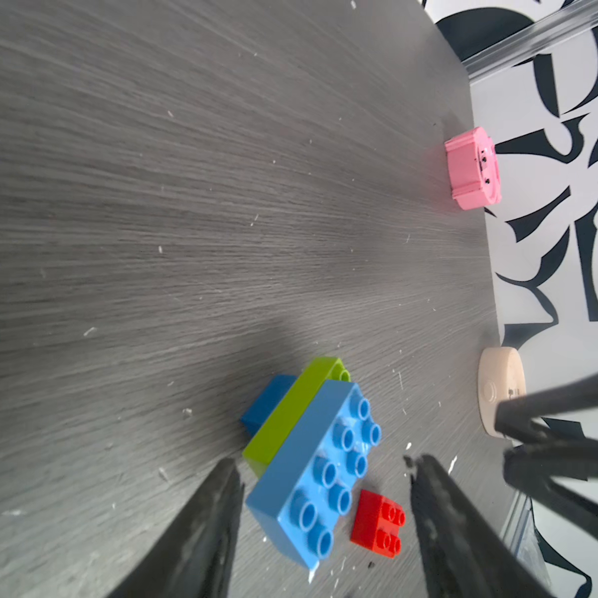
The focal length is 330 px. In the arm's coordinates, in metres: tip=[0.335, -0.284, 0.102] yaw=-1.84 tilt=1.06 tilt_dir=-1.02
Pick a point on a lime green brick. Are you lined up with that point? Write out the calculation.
Lime green brick: pixel (327, 368)
Going straight down, the gripper lands at: (173, 439)
Offset right in the picture ~ 0.051 m
Offset up in the picture ~ 0.029 m
Picture right, in the arm's axes = (cos(yaw), sin(yaw)) = (cos(-1.84), sin(-1.84)) = (-0.266, -0.964)
Picture up, in the arm's axes = (-sin(yaw), cos(yaw)) = (0.964, -0.266)
Move = offset right * picture right + offset up * picture up = 0.051 * (-0.266, -0.964) + 0.029 * (0.964, -0.266) = (0.014, -0.057) m
Target = tip + move = (0.335, -0.284) + (0.014, -0.057) = (0.349, -0.341) m
Length of the move = sqrt(0.014**2 + (-0.057)**2) = 0.059 m
Lined up (within 0.02 m)? 0.059 >= 0.02, so no
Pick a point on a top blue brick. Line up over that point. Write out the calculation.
Top blue brick: pixel (300, 499)
Going straight down, the gripper lands at: (173, 439)
Offset right in the picture ~ 0.010 m
Offset up in the picture ~ -0.012 m
Picture right, in the arm's axes = (cos(yaw), sin(yaw)) = (cos(-1.84), sin(-1.84)) = (-0.266, -0.964)
Picture up, in the arm's axes = (-sin(yaw), cos(yaw)) = (0.964, -0.266)
Move = offset right * picture right + offset up * picture up = 0.010 * (-0.266, -0.964) + (-0.012) * (0.964, -0.266) = (-0.014, -0.006) m
Target = tip + move = (0.335, -0.284) + (-0.014, -0.006) = (0.321, -0.290) m
Length of the move = sqrt((-0.014)**2 + (-0.006)**2) = 0.015 m
Lined up before the move (within 0.02 m)? 0.015 < 0.02, so yes
